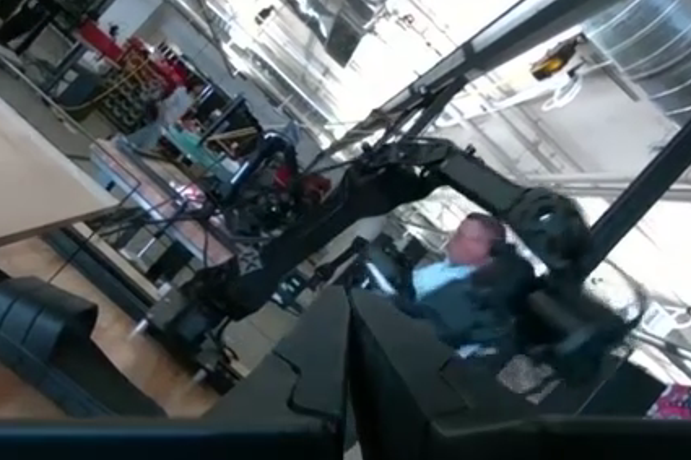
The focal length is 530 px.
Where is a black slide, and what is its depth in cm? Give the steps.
Position in the image: (23, 317)
Edges: (22, 378), (82, 300)
Span in pixels = √((82 − 22)² + (378 − 300)²) = 98 px
Physical span ≈ 8.6 cm
Depth = focal length × physical span ÷ span in pixels = 530 × 8.6 ÷ 98 = 46.5 cm
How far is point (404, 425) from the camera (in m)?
0.068
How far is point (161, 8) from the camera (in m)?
4.845
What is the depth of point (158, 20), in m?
4.856
